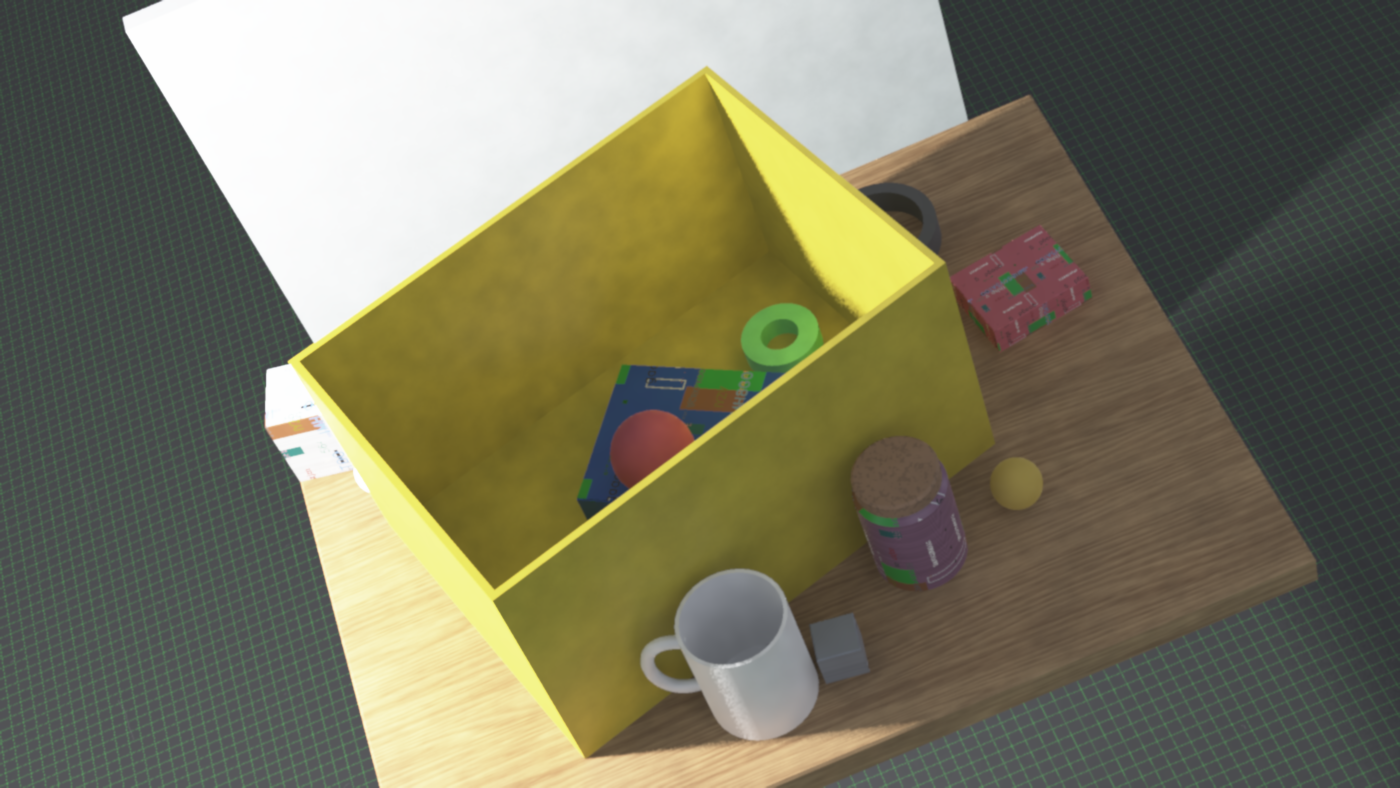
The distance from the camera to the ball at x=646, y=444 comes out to 188 cm.
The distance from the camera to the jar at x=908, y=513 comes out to 177 cm.
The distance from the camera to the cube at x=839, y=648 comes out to 179 cm.
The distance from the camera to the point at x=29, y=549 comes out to 336 cm.
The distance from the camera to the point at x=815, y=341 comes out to 199 cm.
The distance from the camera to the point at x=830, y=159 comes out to 259 cm.
